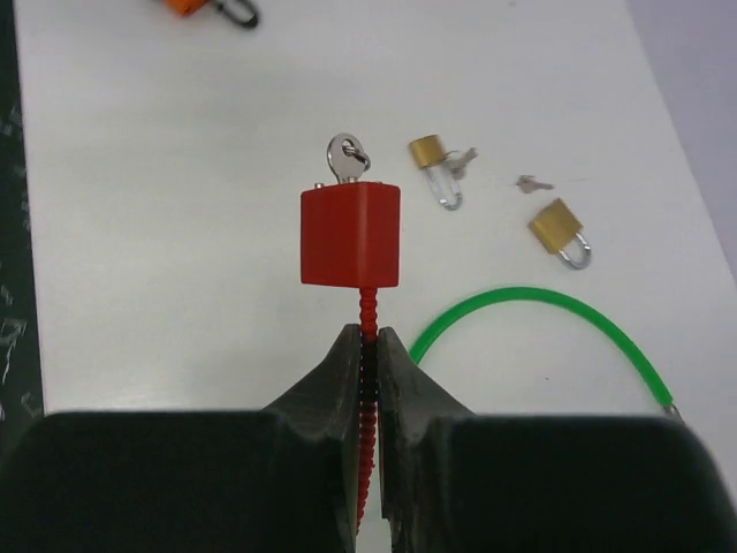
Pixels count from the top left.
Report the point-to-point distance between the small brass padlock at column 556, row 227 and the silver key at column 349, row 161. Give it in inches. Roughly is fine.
Approximately 14 inches.
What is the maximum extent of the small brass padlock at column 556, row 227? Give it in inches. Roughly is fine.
Looks like 3 inches.
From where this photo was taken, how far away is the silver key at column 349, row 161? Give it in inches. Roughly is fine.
I'd say 5 inches.
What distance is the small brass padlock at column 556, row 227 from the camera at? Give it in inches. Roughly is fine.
About 17 inches from the camera.
